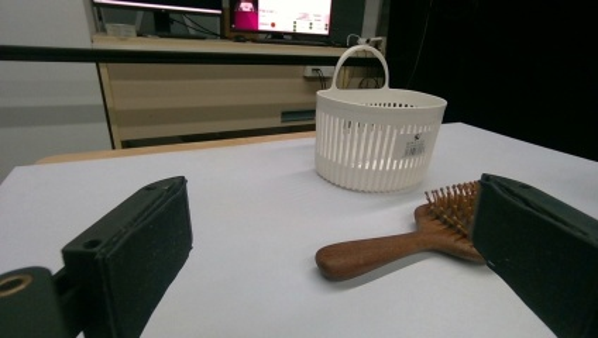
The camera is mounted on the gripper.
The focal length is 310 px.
Please check if the basket's width goes beyond 20 cm. Return a boolean. Answer: false
Depth to the basket, please. Report lengths in centimetres. Answer: 31.4 cm
